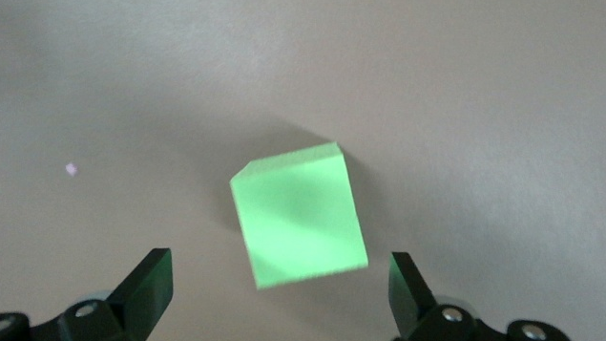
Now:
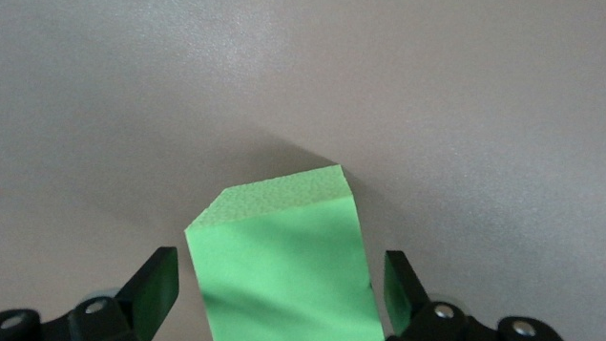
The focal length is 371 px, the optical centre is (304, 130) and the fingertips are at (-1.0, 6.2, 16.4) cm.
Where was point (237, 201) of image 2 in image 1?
[262, 164]
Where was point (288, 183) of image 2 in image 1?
[298, 154]
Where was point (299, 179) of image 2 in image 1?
[305, 151]
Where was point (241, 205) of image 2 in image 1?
[266, 166]
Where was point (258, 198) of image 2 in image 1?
[276, 162]
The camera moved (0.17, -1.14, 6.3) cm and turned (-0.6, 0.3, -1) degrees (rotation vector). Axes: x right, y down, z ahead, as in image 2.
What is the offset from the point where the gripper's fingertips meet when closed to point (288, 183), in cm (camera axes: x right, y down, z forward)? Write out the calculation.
Match in image 1: (298, 154)
Lens distortion: small
With the camera's turn undone = (298, 154) rotated by (0.6, -0.3, 1) degrees = (296, 150)
Disparity in y = 150 - 183 = -33 px
Pixels from centre = 150 - 130 = 20 px
Depth = (focal length · move down - pixels from centre · move ahead) / disparity = (371 · (-1.14) - 20 · 6.3) / (-33) = (-422.94 - 126) / (-33) = -548.94 / (-33) = 16.6 cm
Right of the camera = (x - centre x) · depth / focal length = (288 - 304) · 16.6 / 371 = -0.7 cm
Down from the camera = (y - centre y) · depth / focal length = (183 - 130) · 16.6 / 371 = 2.4 cm
From the fingertips = (right, down, depth) - fingertips = (-0.7, 2.4, 16.6) - (-1.0, 6.2, 16.4) = (0.3, -3.8, 0.2) cm
Between the fingers? no
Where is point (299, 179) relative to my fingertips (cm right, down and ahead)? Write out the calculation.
Match in image 1: (305, 151)
Lens distortion: small
With the camera's turn undone = (305, 151) rotated by (0.6, -0.3, 1) degrees = (303, 147)
Disparity in y = 147 - 179 = -32 px
Pixels from centre = 147 - 130 = 17 px
Depth = (focal length · move down - pixels from centre · move ahead) / disparity = (371 · (-1.14) - 17 · 6.3) / (-32) = (-422.94 - 107.1) / (-32) = -530.04 / (-32) = 16.6 cm
Right of the camera = (x - centre x) · depth / focal length = (299 - 304) · 16.6 / 371 = -0.2 cm
Down from the camera = (y - centre y) · depth / focal length = (179 - 130) · 16.6 / 371 = 2.2 cm
From the fingertips = (right, down, depth) - fingertips = (-0.2, 2.2, 16.6) - (-1.0, 6.2, 16.4) = (0.8, -4.0, 0.2) cm
Between the fingers? no
